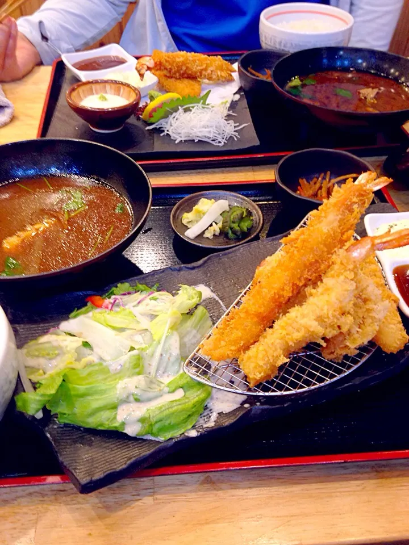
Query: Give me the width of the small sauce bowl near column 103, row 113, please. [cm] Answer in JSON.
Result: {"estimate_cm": 7.6}
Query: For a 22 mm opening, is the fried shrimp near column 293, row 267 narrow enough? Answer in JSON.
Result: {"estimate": false}
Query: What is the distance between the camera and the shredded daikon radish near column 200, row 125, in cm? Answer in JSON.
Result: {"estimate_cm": 60.0}
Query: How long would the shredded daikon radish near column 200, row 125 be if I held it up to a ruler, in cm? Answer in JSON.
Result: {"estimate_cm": 10.9}
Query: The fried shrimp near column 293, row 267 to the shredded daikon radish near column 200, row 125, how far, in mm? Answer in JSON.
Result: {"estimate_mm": 260}
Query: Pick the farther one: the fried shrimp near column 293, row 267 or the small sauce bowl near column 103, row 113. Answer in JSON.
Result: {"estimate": "small sauce bowl"}
